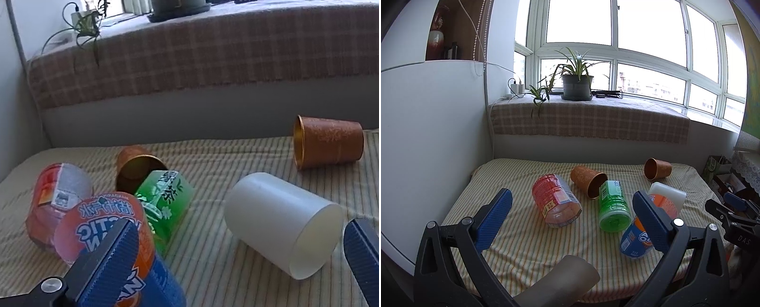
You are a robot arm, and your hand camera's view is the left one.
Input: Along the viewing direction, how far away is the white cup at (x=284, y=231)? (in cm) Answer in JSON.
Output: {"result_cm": 22.2}
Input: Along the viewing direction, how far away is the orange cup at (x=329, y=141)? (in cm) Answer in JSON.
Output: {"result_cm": 34.2}
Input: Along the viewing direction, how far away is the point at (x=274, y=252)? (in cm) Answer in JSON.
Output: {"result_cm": 23.0}
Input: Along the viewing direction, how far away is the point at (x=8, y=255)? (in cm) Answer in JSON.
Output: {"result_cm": 36.0}
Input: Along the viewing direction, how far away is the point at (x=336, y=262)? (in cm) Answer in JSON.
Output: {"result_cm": 24.9}
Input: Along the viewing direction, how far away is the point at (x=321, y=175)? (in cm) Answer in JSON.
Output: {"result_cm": 36.5}
